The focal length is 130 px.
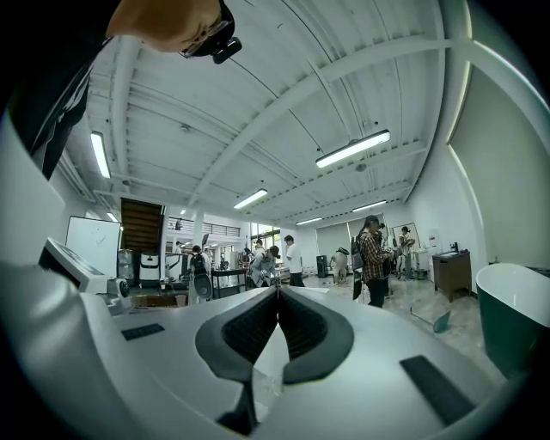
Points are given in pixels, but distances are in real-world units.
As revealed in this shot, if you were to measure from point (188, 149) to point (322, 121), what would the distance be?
7.126 ft

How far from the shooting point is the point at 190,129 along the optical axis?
145.0 centimetres

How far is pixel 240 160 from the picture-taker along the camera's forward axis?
223.5 cm

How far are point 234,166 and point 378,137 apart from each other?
2.47m

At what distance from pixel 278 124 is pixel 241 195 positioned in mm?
2340

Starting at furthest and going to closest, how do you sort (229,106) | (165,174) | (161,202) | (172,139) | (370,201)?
(370,201) > (161,202) > (165,174) > (172,139) > (229,106)

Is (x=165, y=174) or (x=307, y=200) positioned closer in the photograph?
(x=165, y=174)

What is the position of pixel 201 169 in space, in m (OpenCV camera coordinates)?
(-1.555, -1.079, 2.361)

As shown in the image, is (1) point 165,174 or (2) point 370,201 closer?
(1) point 165,174

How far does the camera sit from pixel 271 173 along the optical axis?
2.69 meters

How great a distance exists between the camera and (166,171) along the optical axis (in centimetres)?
219.3

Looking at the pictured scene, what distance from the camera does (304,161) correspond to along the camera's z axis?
2.39 m

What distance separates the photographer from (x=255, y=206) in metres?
4.27

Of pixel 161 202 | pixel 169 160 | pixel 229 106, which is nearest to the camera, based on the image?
pixel 229 106

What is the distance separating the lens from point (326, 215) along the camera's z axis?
4.79 m

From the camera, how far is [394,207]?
3922mm

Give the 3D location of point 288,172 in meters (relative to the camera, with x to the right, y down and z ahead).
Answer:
(0.245, -1.071, 2.693)

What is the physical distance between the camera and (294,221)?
5137 millimetres

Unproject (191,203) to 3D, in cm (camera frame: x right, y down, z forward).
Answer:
(-238.1, -52.1, 321.8)

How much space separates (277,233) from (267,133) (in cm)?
383.4

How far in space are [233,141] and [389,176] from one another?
389.8cm

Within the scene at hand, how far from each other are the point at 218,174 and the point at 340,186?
3.12 m

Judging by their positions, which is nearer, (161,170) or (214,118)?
(214,118)
